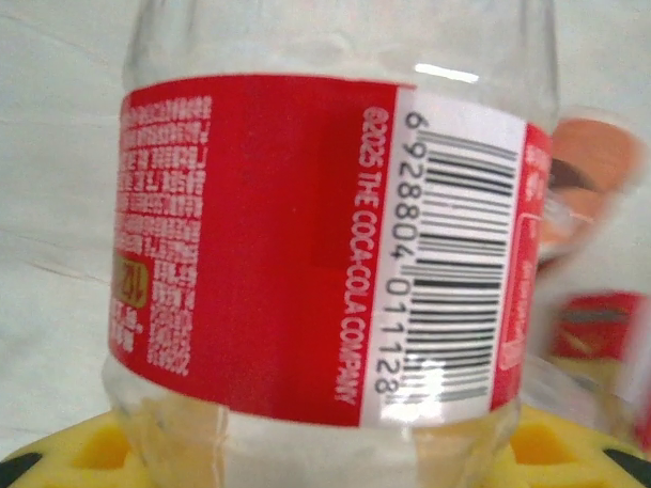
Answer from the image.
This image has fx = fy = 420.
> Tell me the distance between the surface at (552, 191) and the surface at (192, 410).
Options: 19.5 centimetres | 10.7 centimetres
19.5 centimetres
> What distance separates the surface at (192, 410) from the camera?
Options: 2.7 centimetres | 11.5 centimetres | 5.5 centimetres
5.5 centimetres
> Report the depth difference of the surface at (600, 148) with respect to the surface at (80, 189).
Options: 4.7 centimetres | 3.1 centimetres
3.1 centimetres
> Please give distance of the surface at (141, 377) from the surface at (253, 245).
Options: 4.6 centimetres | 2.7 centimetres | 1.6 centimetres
2.7 centimetres
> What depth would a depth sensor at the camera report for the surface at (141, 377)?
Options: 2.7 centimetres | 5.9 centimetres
5.9 centimetres
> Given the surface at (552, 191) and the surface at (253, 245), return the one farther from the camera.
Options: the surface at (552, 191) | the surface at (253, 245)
the surface at (552, 191)
